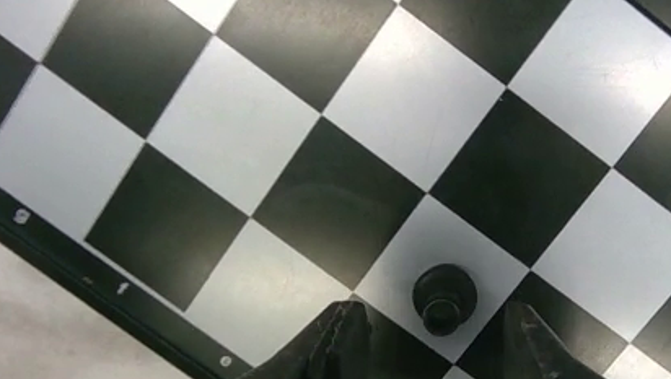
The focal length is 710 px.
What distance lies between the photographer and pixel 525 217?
0.546 ft

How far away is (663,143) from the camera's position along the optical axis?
15.7 centimetres

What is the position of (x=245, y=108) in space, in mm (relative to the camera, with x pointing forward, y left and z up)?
(178, 21, 19)

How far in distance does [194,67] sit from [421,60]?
0.055 meters

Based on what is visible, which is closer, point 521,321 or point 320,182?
point 521,321

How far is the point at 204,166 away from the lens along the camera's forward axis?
183 millimetres

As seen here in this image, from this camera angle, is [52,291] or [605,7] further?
[52,291]

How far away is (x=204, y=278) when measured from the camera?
18.7cm

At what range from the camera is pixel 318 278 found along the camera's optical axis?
0.180 metres

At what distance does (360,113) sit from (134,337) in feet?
0.278

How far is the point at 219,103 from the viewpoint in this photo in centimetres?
17.9

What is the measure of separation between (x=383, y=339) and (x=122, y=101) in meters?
0.087

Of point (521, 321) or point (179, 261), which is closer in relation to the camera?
point (521, 321)

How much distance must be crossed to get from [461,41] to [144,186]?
3.40 inches

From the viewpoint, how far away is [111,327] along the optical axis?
0.214 m

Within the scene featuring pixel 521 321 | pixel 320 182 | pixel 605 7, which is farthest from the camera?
pixel 320 182

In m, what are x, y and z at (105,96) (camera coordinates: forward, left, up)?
(0.186, 0.055, 0.022)

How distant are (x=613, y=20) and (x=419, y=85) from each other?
0.155 feet

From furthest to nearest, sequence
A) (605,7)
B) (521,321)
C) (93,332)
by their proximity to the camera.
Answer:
1. (93,332)
2. (605,7)
3. (521,321)

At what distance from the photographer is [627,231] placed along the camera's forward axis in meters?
0.162

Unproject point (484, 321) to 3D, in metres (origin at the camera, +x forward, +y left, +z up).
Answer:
(0.172, -0.037, -0.033)

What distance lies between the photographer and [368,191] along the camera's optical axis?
174 millimetres

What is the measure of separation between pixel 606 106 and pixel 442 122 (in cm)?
3.9
